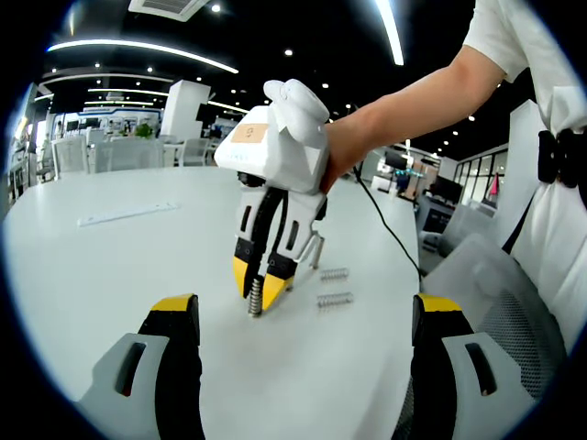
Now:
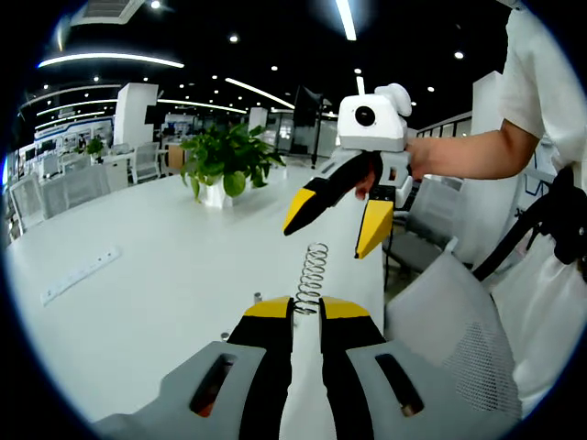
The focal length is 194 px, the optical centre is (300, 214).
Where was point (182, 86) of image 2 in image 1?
[233, 92]
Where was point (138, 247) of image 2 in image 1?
[199, 205]
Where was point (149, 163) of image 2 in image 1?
[197, 157]
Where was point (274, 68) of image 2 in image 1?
[325, 85]
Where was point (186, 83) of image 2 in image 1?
[238, 90]
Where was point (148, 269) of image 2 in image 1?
[209, 220]
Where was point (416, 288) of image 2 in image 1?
[449, 262]
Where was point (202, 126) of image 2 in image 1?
hidden
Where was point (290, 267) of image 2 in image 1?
[340, 241]
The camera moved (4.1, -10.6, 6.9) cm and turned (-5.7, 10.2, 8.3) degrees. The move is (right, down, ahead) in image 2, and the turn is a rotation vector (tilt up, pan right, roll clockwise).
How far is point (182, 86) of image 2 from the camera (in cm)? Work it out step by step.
Match in image 1: (233, 92)
Lens distortion: too large to triangulate
Estimated depth ≈ 435.6 cm
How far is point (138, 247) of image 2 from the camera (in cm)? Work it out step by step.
Match in image 1: (199, 205)
Lens distortion: too large to triangulate
Estimated depth ≈ 35.8 cm
